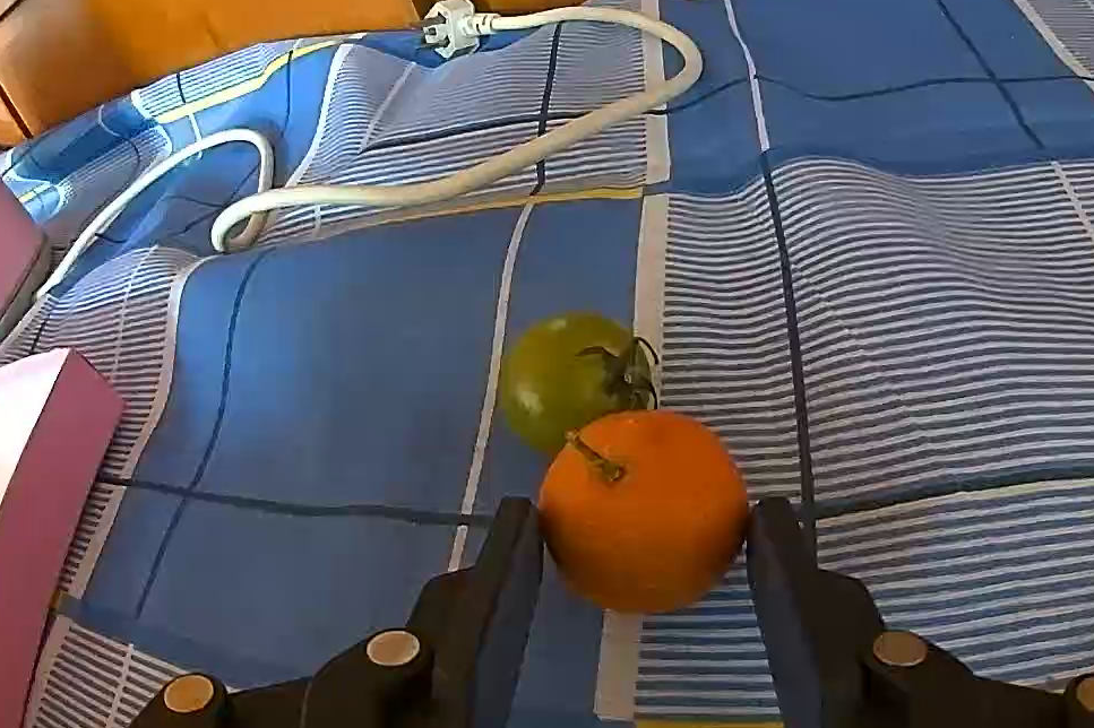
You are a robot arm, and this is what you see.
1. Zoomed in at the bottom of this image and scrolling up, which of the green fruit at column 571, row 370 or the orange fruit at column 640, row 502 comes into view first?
The orange fruit
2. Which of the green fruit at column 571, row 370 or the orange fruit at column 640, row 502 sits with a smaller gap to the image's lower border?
The orange fruit
